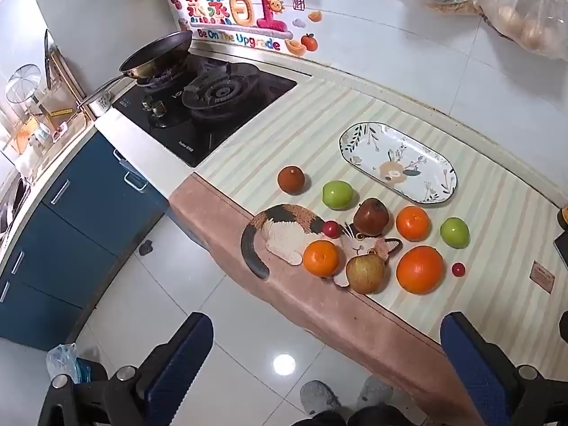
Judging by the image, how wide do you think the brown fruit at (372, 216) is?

5.7 centimetres

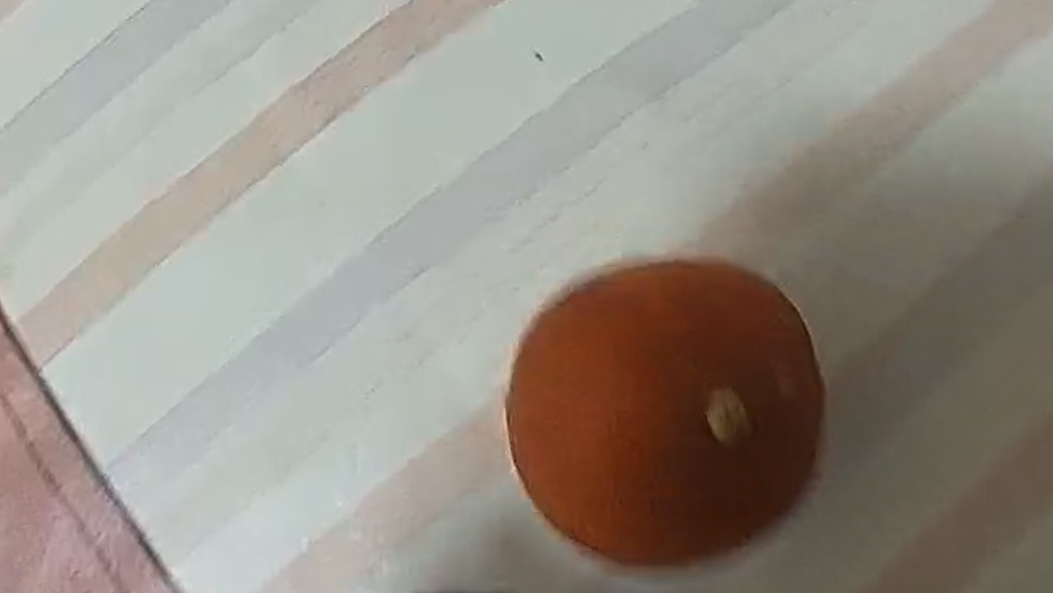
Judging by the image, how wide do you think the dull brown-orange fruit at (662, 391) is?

5.1 centimetres

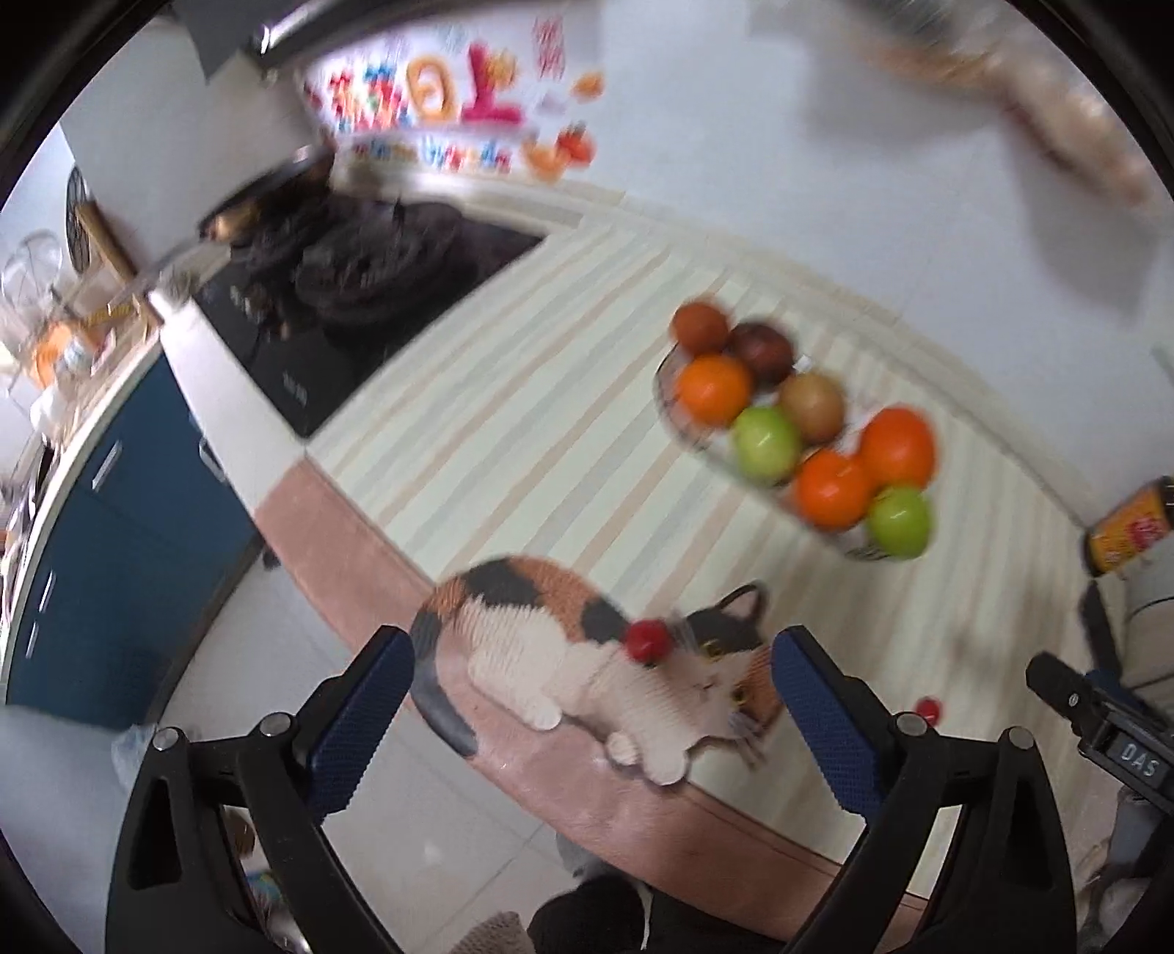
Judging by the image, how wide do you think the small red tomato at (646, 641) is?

3.3 centimetres

